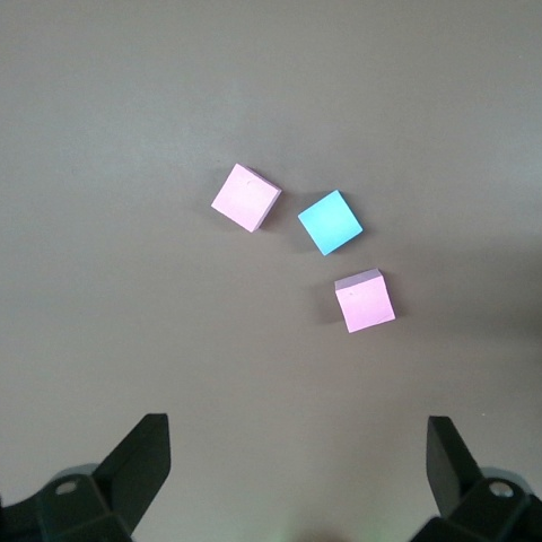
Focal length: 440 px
how far to the pink block @ (363, 296) from gripper tips in each direction
[a] 2.3 in right; 0.0 in up; 15.8 in forward [b] 2.3 in left; 0.0 in up; 15.8 in forward
a
